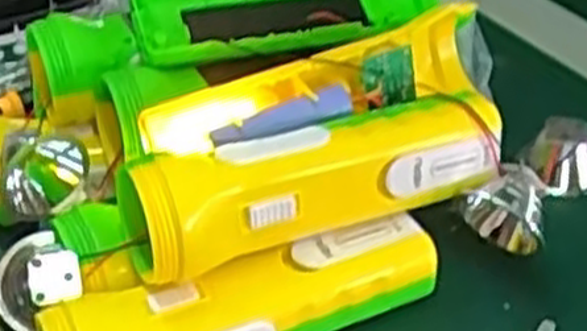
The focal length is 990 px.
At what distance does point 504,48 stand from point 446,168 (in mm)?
160

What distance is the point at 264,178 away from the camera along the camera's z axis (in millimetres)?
388

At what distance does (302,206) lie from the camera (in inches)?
15.65

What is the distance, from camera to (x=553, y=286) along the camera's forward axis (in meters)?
0.43

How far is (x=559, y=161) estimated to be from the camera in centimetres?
48.3

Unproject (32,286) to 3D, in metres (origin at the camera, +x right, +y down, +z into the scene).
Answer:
(-0.104, 0.049, 0.394)

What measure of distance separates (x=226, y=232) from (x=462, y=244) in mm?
122

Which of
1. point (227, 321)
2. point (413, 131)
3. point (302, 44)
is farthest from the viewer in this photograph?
point (302, 44)

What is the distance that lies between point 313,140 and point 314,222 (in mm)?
34

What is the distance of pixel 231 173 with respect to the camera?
1.260 ft

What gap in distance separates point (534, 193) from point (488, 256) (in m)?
0.04

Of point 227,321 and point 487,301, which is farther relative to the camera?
point 487,301

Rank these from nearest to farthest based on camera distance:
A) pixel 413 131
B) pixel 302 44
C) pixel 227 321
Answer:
pixel 227 321, pixel 413 131, pixel 302 44

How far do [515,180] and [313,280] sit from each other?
10.1cm

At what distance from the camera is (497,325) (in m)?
0.42

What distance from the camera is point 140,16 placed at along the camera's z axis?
18.32 inches

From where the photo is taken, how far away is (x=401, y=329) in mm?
424

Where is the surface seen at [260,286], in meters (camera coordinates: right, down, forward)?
(-0.013, 0.049, 0.396)

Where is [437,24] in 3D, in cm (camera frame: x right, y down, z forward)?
(6.6, -6.5, 45.8)

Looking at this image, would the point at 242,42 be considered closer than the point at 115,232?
No

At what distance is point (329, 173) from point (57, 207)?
13.2 cm

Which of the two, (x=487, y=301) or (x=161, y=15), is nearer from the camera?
(x=487, y=301)

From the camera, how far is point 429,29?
45.7cm
